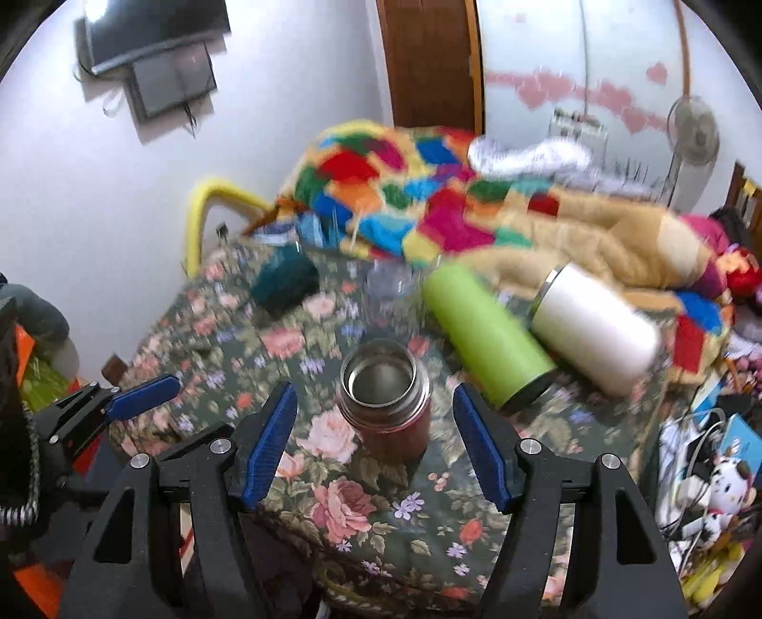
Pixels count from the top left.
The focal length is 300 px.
versus the dark teal cup, the white bottle @ (595, 329) in camera depth: closer
Taking the green bottle @ (480, 334) as reference, the dark teal cup appears on the left side in the photo.
Horizontal move in the image needed to bring the dark teal cup to the white bottle @ (595, 329): right.
